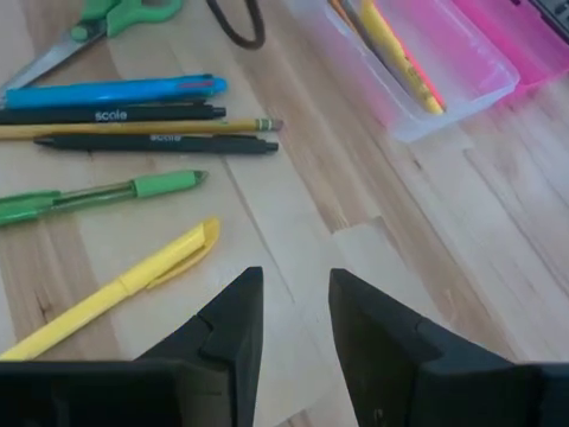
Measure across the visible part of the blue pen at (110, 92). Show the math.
Real span ≈ 13.6 cm
Opposite edges: (2, 101), (227, 84)
Apparent span = sqrt((227 - 2)^2 + (101 - 84)^2) = 226 px
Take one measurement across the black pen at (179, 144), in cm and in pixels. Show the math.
Real span ≈ 14.5 cm
Opposite edges: (34, 143), (277, 145)
Apparent span = sqrt((277 - 34)^2 + (145 - 143)^2) = 243 px
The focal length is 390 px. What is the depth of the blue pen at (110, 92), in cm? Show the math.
Depth = focal length * real span / apparent span = 390 * 13.6 / 226 = 23.5 cm
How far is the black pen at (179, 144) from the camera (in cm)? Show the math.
Depth = focal length * real span / apparent span = 390 * 14.5 / 243 = 23.3 cm
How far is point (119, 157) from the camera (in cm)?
22.9
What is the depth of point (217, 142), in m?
0.245
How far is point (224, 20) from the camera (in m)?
0.310
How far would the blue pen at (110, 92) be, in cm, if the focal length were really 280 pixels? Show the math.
Depth = focal length * real span / apparent span = 280 * 13.6 / 226 = 16.8 cm
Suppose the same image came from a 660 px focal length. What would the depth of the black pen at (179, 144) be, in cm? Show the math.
Depth = focal length * real span / apparent span = 660 * 14.5 / 243 = 39.4 cm
